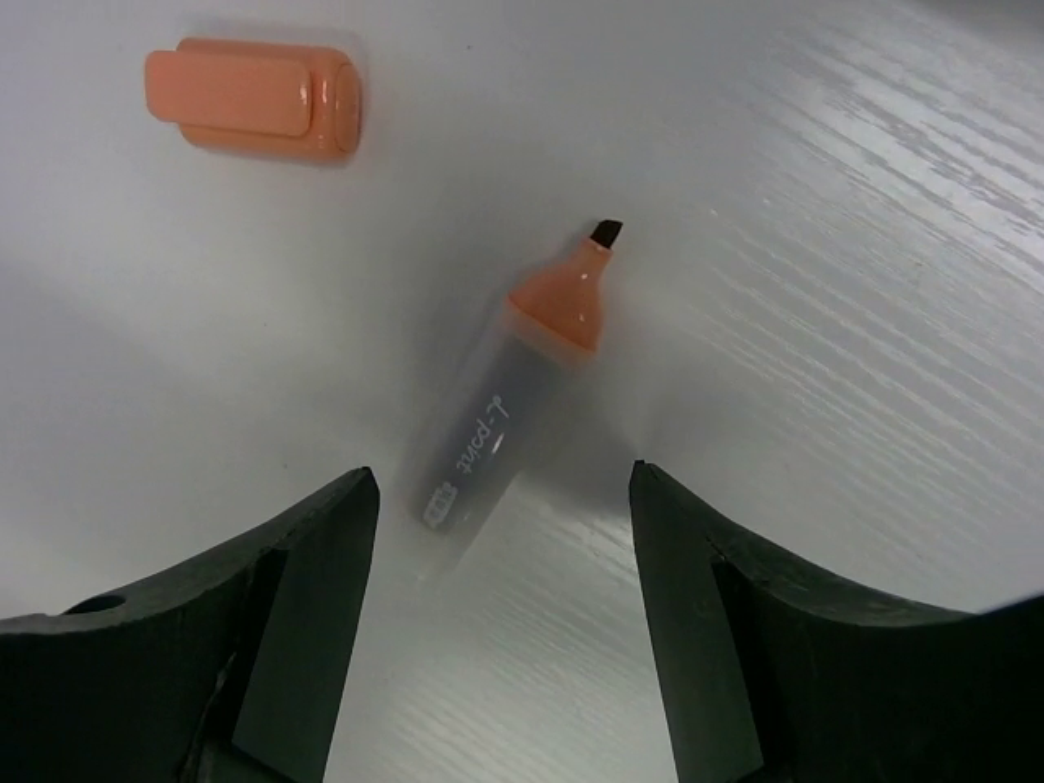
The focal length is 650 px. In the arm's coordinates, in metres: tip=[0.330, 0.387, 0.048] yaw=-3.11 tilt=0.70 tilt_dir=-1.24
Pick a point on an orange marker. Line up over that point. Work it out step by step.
Orange marker: at (509, 384)
Going straight down, the gripper lands at: (508, 472)
Offset right in the image: about 0.002 m
Offset up in the image: about 0.022 m
Image right, in the arm's axes = (cos(yaw), sin(yaw)) = (cos(-3.11), sin(-3.11)) = (-1.000, -0.032)
Image up, in the arm's axes = (-sin(yaw), cos(yaw)) = (0.032, -1.000)
Move = offset right * image right + offset up * image up = 0.002 * (-1.000, -0.032) + 0.022 * (0.032, -1.000) = (-0.001, -0.022) m
Goal = tip + move = (0.330, 0.387) + (-0.001, -0.022) = (0.329, 0.365) m
Distance to move = sqrt((-0.001)^2 + (-0.022)^2) = 0.022 m
Lined up already (within 0.02 m)? 0.022 >= 0.02, so no
